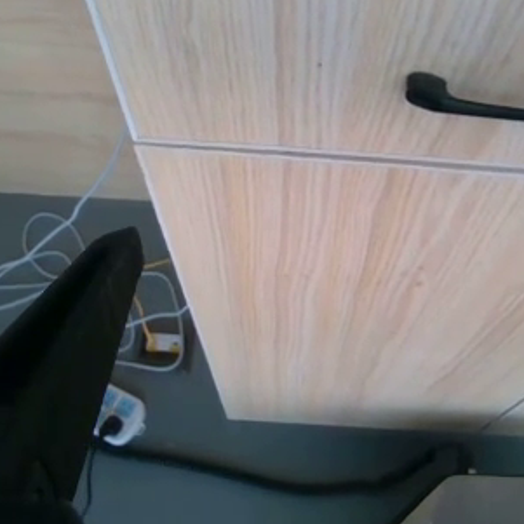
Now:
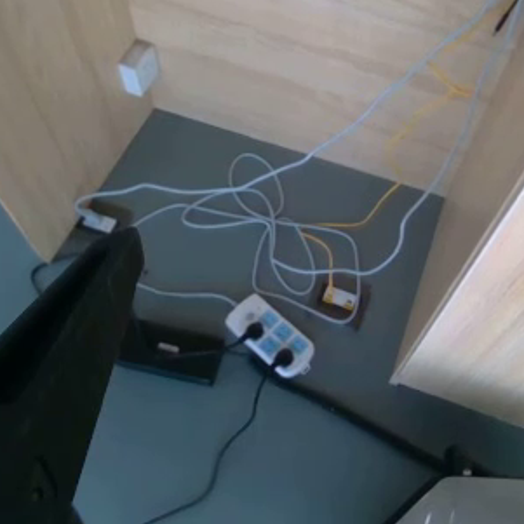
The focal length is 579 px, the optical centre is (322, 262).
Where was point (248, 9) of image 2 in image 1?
out of view
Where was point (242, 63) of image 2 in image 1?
out of view
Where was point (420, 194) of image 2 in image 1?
hidden
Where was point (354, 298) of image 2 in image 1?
[178, 339]
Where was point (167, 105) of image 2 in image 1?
out of view
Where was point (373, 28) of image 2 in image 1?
[100, 64]
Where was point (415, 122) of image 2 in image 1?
hidden
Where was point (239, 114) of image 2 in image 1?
[14, 175]
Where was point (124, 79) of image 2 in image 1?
out of view
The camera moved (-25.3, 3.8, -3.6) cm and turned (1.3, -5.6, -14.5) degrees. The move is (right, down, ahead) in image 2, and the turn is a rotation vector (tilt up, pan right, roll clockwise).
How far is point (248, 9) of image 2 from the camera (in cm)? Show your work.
In image 1: out of view, so can't triangulate
Estimated depth ≈ 99.6 cm
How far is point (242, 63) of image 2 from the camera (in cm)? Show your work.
In image 1: out of view, so can't triangulate
Estimated depth ≈ 109.3 cm
